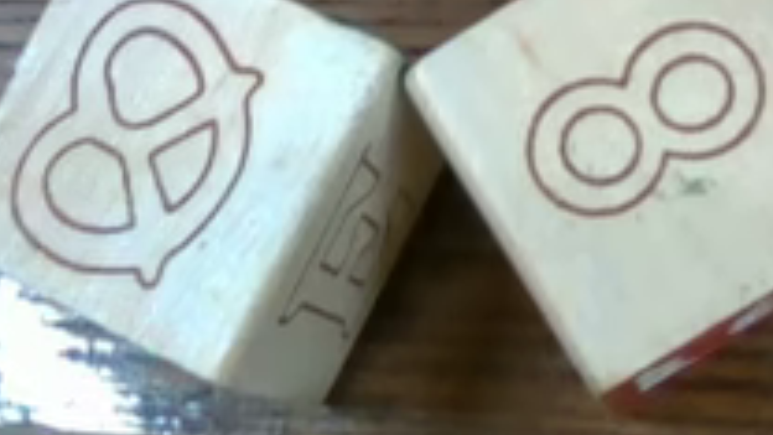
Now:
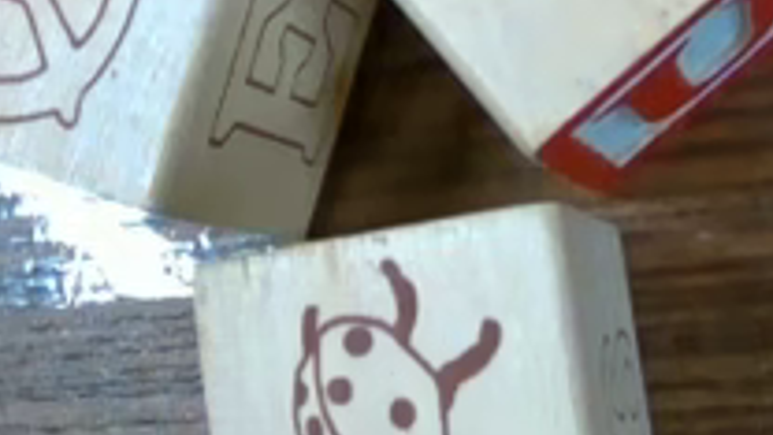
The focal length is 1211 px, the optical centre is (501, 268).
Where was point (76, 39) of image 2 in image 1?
[169, 203]
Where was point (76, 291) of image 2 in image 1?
[74, 416]
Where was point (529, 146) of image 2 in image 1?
[599, 385]
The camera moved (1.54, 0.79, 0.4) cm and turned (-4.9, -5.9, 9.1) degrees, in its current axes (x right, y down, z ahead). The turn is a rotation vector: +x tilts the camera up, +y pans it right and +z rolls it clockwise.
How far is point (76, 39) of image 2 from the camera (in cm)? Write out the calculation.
Match in image 1: (169, 203)
Lens distortion: small
With the camera's turn undone = (169, 203) rotated by (4.9, 5.9, -9.1) degrees = (284, 144)
Shift in x = 284 - 76 = 208 px
Pixels from centre = 284 - 501 = -217 px
Depth = (focal length * move right - pixels from centre * move ahead) / shift = (1211 * 1.54 - (-217) * 0.4) / 208 = (1864.94 - (-86.8)) / 208 = 1951.74 / 208 = 9.4 cm
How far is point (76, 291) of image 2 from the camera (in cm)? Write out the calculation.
Match in image 1: (74, 416)
Lens distortion: small
With the camera's turn undone = (74, 416) rotated by (4.9, 5.9, -9.1) degrees = (232, 363)
Shift in x = 232 - 76 = 156 px
Pixels from centre = 232 - 501 = -269 px
Depth = (focal length * move right - pixels from centre * move ahead) / shift = (1211 * 1.54 - (-269) * 0.4) / 156 = (1864.94 - (-107.6)) / 156 = 1972.54 / 156 = 12.6 cm
